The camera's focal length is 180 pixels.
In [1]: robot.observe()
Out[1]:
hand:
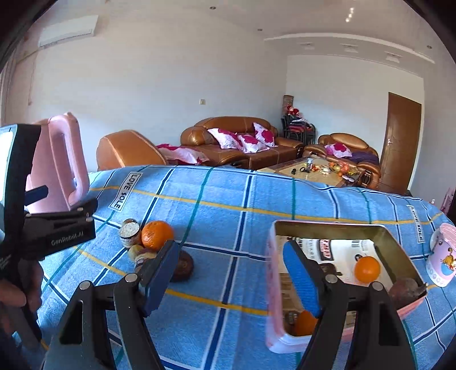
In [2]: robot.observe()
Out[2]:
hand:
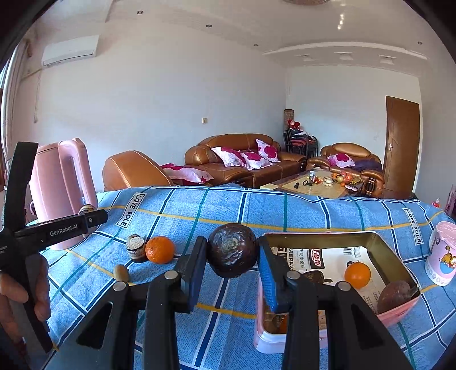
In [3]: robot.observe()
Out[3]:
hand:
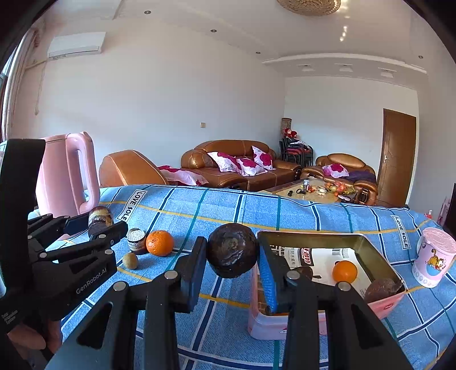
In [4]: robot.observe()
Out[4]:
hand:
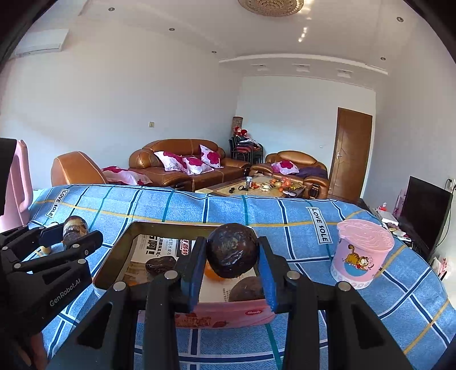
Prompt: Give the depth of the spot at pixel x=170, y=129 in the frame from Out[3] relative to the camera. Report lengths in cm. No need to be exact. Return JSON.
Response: {"result_cm": 226}

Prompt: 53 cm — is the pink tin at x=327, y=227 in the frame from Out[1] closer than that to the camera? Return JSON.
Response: {"result": true}

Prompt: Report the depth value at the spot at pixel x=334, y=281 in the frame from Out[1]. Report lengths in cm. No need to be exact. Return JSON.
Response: {"result_cm": 7}

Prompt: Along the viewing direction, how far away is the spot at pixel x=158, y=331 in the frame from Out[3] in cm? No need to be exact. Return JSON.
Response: {"result_cm": 5}

